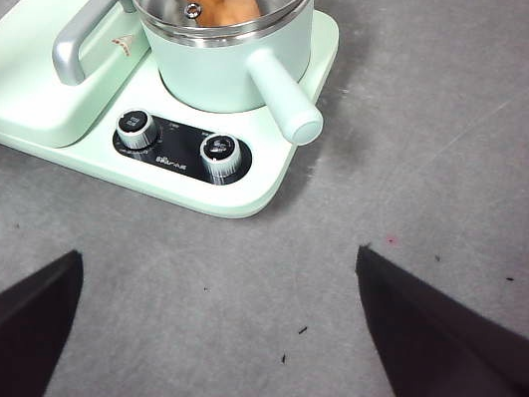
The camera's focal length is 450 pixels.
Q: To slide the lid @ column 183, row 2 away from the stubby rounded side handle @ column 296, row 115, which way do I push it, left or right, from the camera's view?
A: left
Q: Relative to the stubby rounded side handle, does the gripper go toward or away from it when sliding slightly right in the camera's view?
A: toward
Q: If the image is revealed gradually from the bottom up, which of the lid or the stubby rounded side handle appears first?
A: the stubby rounded side handle
